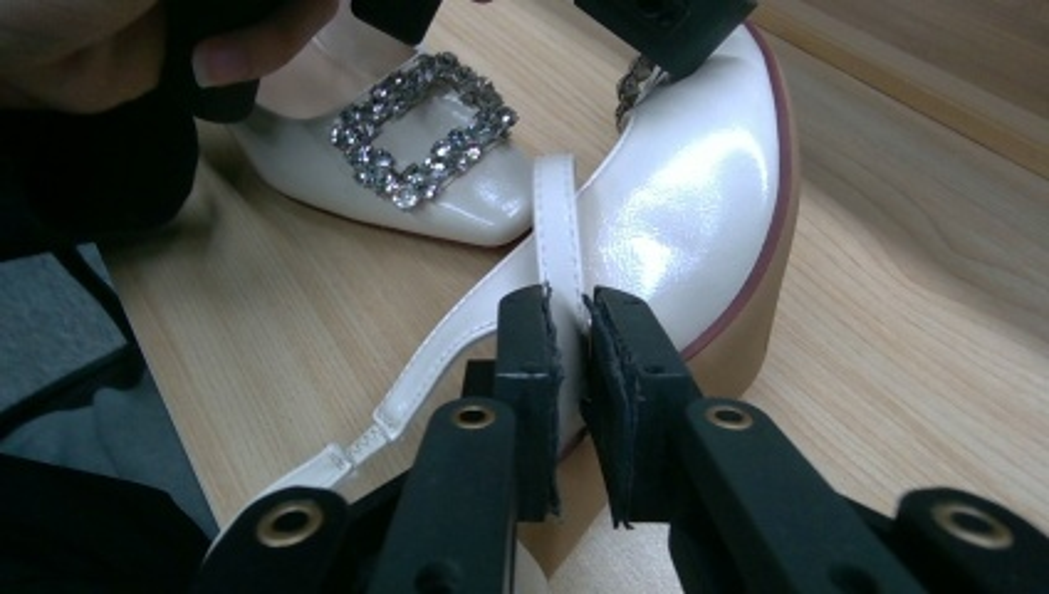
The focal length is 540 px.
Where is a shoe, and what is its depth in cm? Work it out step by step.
Pixel: (317, 144)
Edge pixels: (358, 220), (442, 55)
Size in the image = sqrt((442 - 358)**2 + (220 - 55)**2) = 185 px
Actual size ~ 6.5 cm
Depth = focal length * actual size / size in the image = 540 * 6.5 / 185 = 19.0 cm
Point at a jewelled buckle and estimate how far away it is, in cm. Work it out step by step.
Pixel: (414, 184)
Edge pixels: (356, 181), (480, 78)
Size in the image = sqrt((480 - 356)**2 + (181 - 78)**2) = 161 px
Actual size ~ 5.6 cm
Depth = focal length * actual size / size in the image = 540 * 5.6 / 161 = 18.8 cm
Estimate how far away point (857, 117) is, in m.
0.240
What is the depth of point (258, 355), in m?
0.178
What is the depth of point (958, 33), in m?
0.267
